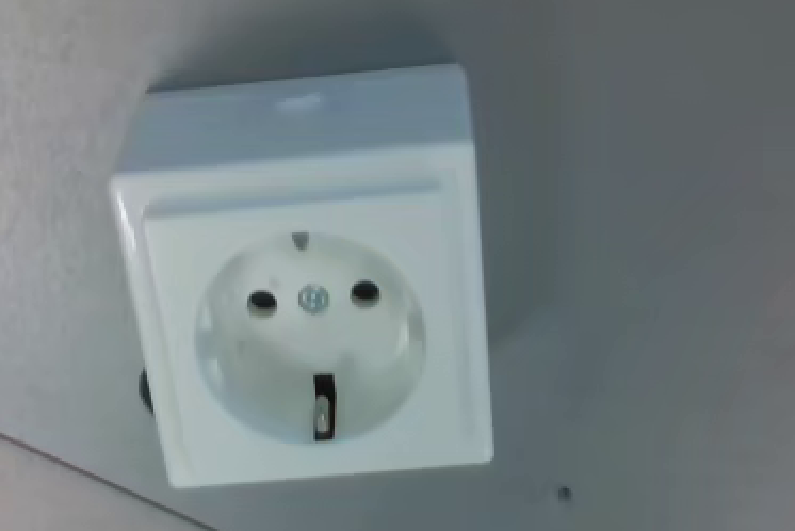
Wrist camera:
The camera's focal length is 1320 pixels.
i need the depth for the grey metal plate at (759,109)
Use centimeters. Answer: 25.2
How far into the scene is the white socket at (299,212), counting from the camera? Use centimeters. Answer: 21.1
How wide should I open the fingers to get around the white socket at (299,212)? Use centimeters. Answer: 5.8
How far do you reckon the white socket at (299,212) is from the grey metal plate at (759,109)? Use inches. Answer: 3.9
